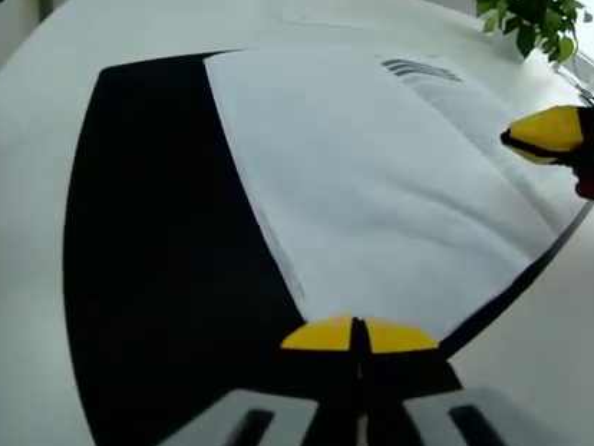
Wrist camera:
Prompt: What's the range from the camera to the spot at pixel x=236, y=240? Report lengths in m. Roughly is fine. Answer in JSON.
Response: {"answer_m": 0.15}

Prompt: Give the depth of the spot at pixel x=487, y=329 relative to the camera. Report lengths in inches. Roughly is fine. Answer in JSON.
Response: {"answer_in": 5}

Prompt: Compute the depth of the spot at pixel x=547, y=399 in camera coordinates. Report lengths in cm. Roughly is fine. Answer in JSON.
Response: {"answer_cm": 10}

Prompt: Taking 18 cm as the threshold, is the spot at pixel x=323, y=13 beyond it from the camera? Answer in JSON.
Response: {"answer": true}

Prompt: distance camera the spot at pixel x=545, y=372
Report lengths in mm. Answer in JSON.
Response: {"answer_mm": 113}

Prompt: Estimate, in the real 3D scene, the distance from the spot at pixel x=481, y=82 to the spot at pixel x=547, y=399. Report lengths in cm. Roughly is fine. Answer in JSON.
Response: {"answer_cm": 44}

